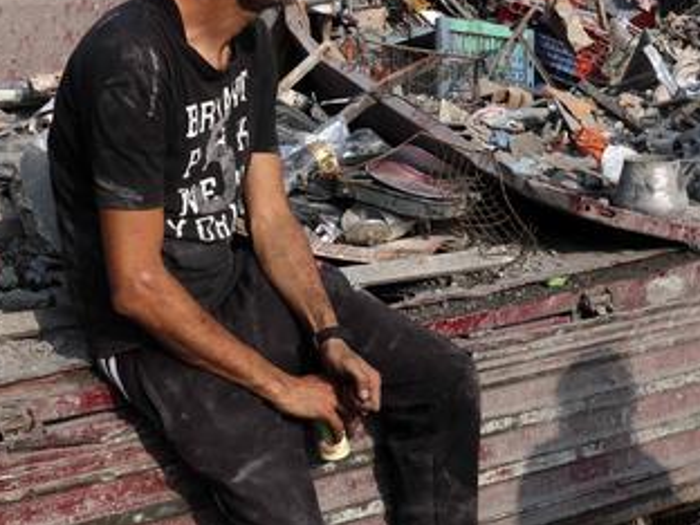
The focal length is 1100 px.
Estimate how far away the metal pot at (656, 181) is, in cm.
322.9
